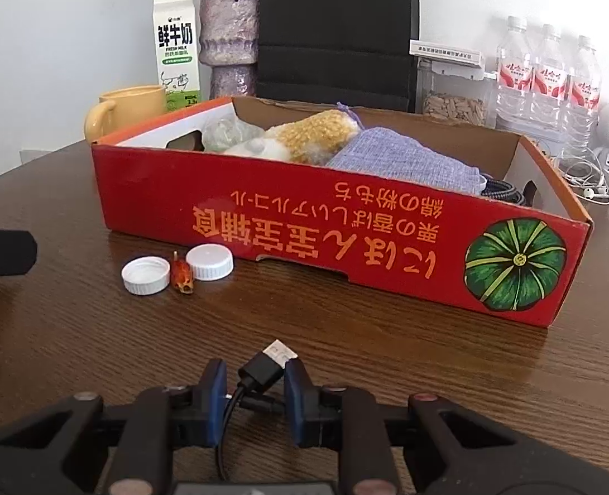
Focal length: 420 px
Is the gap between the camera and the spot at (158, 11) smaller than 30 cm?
no
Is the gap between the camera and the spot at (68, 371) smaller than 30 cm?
yes
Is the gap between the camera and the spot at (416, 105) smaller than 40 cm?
no
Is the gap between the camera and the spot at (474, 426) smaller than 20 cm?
yes
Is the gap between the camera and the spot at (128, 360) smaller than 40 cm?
yes
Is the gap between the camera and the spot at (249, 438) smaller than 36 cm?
yes
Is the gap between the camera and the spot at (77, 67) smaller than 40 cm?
no
